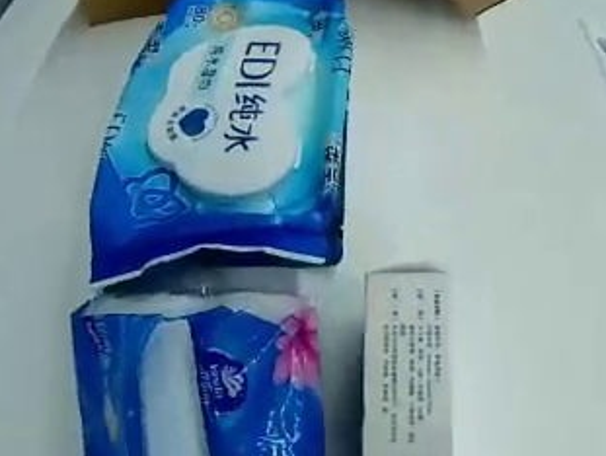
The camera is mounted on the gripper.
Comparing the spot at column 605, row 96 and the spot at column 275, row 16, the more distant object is the spot at column 605, row 96.
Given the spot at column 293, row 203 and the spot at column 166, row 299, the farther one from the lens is the spot at column 293, row 203.
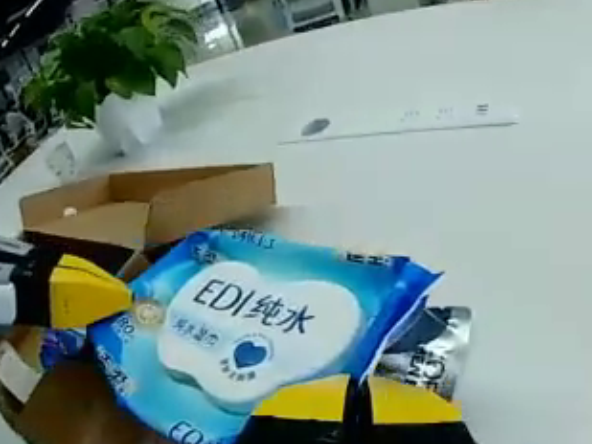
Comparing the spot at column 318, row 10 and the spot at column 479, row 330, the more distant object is the spot at column 318, row 10.
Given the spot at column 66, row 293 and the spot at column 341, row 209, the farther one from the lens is the spot at column 341, row 209.
